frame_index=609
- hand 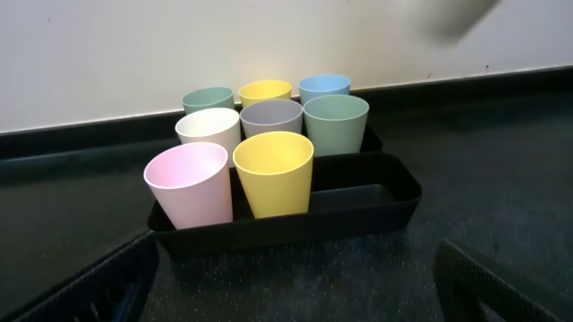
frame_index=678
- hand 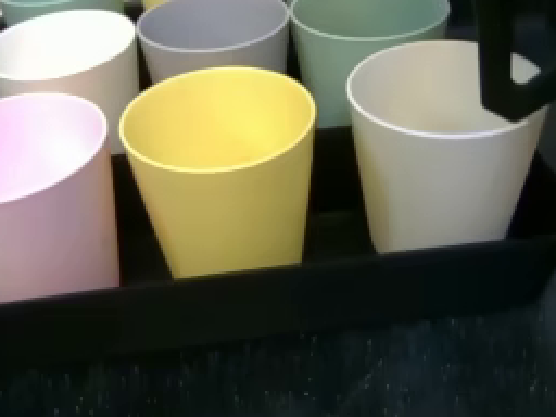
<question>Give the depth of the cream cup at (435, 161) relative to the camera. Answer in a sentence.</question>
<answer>The distance between the camera and the cream cup at (435, 161) comes out to 0.26 m.</answer>
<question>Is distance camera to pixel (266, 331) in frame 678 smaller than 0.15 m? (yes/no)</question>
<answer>No.</answer>
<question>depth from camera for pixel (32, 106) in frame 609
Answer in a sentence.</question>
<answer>Along the camera's viewing axis, pixel (32, 106) in frame 609 is 0.46 m out.</answer>
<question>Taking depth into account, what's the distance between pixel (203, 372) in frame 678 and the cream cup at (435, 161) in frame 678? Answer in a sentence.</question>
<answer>Pixel (203, 372) in frame 678 and the cream cup at (435, 161) in frame 678 sit about 0.12 m from each other.</answer>
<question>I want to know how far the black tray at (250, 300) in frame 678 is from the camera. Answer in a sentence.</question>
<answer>Seen from the camera, the black tray at (250, 300) in frame 678 lies at a depth of 0.27 m.</answer>
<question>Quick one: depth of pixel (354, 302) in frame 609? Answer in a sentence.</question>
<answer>Pixel (354, 302) in frame 609 is at a depth of 0.23 m.</answer>
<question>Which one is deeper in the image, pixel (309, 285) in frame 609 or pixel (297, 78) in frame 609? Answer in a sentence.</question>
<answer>Of pixel (297, 78) in frame 609 and pixel (309, 285) in frame 609, the one with the larger depth is pixel (297, 78) in frame 609.</answer>
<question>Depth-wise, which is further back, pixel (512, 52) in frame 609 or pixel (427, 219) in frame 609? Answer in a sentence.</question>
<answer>Out of pixel (512, 52) in frame 609 and pixel (427, 219) in frame 609, the one further from the camera is pixel (512, 52) in frame 609.</answer>
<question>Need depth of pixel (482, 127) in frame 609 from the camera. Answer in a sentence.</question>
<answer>The depth at pixel (482, 127) in frame 609 is 0.44 m.</answer>
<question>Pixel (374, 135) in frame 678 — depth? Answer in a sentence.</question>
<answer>In camera coordinates, pixel (374, 135) in frame 678 has a depth of 0.26 m.</answer>
